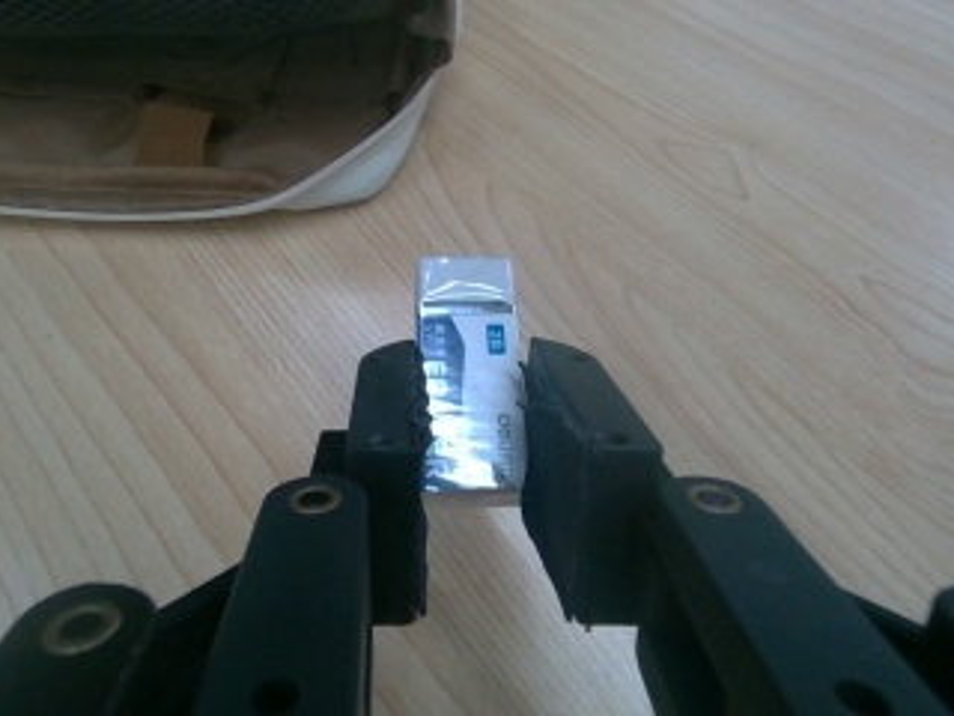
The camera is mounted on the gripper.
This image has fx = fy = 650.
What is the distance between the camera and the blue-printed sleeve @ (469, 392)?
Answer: 9.0 centimetres or so.
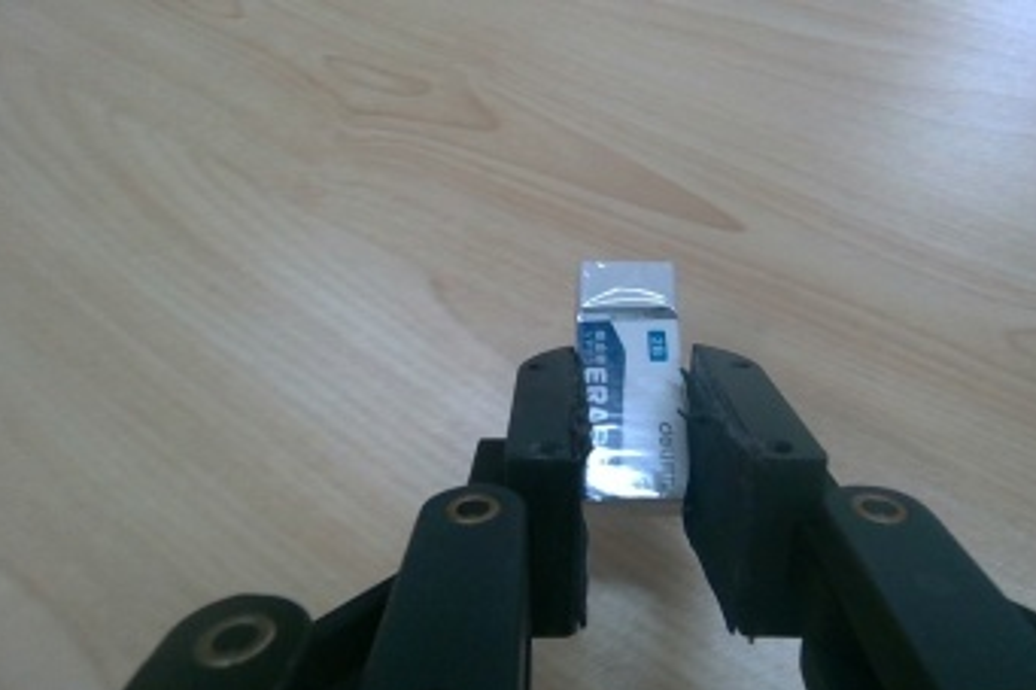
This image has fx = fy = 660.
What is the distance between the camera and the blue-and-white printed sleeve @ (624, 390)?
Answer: 9.2 centimetres or so.
